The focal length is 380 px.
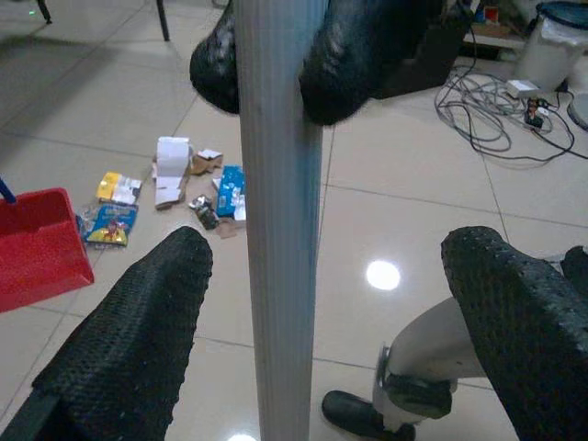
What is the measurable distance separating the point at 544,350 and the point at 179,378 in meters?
0.070

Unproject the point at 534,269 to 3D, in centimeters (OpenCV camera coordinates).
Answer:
(4.8, 1.0, 7.4)

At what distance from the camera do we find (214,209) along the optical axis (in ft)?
3.605

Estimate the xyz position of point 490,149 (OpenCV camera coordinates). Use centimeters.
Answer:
(75.3, -26.6, 143.7)

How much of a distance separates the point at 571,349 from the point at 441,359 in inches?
14.96

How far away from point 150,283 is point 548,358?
0.238 feet

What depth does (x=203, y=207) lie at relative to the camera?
1.075 m

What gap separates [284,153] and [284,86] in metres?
0.019

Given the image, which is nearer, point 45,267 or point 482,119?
point 45,267

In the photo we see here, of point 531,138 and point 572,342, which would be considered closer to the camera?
point 572,342

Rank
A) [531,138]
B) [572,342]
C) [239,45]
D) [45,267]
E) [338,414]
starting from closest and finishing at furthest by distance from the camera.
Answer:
1. [572,342]
2. [239,45]
3. [338,414]
4. [45,267]
5. [531,138]

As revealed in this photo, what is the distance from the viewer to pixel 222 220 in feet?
3.542

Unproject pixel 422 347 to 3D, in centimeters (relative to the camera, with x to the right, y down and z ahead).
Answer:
(14.7, 15.2, 43.2)

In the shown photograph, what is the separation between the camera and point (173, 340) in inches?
2.88

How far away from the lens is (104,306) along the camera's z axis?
0.225ft

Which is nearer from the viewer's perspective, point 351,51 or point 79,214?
point 351,51

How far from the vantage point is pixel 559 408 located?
60 mm

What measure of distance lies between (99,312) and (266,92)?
6.4 centimetres

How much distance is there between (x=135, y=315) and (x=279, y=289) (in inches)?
2.99

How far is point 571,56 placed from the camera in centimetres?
164.5

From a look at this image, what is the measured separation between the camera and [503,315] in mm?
76

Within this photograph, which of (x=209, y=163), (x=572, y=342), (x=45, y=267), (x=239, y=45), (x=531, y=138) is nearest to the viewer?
(x=572, y=342)

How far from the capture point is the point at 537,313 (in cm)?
6.5
